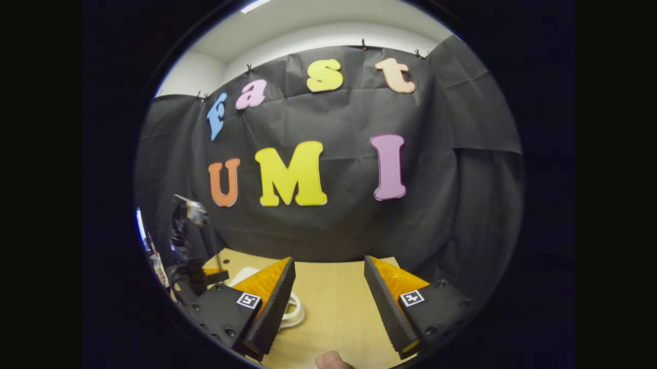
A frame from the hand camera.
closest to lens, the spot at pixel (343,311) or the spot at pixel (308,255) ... The spot at pixel (343,311).
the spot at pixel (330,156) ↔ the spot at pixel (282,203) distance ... 0.333 m.
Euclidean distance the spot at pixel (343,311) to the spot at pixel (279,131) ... 0.920 m.
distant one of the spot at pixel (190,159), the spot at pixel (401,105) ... The spot at pixel (190,159).
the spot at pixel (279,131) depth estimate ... 0.719 m.
